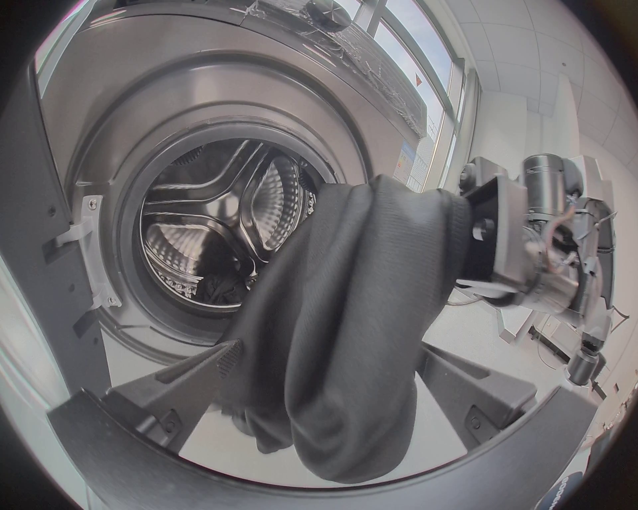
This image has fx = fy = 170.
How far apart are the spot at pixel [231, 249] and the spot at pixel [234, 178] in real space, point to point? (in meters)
0.202 meters.
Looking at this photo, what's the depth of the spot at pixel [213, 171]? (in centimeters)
35.8 centimeters.
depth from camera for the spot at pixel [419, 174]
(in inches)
60.7 inches.
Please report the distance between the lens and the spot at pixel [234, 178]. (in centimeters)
39.0 centimeters.
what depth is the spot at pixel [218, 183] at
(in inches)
14.7 inches.
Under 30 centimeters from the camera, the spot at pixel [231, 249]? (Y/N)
N.
